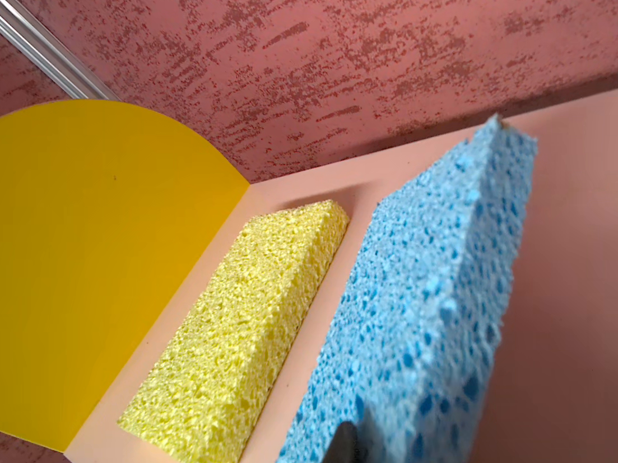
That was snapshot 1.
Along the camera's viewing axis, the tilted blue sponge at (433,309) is 7 cm out.
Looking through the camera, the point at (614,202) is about 11 cm away.
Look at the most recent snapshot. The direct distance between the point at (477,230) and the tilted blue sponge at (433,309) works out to 2 cm.
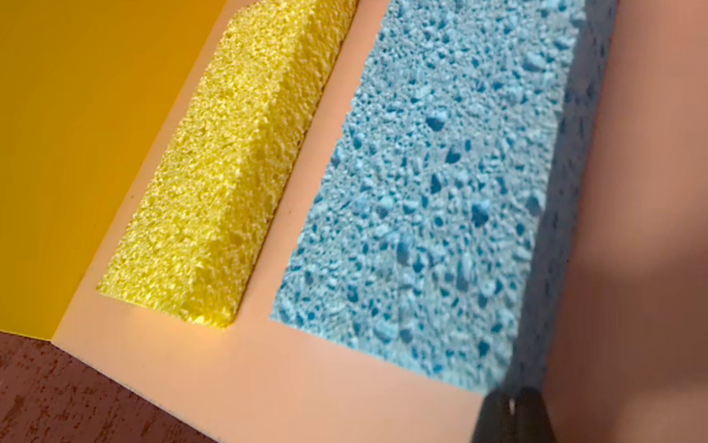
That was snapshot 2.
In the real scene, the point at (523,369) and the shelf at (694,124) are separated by 5 cm, point to point.
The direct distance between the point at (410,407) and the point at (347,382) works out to 2 cm.
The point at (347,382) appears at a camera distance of 14 cm.
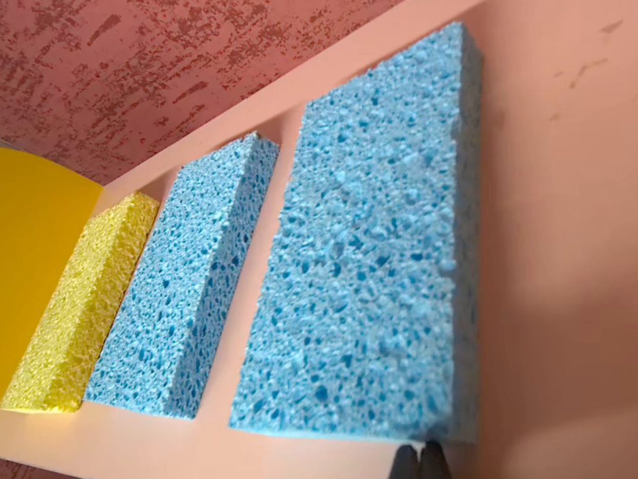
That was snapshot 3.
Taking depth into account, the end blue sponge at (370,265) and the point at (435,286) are 2 cm apart.
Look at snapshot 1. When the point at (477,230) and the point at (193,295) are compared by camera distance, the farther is the point at (193,295).
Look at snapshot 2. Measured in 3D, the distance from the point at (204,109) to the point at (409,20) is 11 cm.
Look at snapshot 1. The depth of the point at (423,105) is 35 cm.
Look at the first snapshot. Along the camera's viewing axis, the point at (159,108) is 58 cm out.
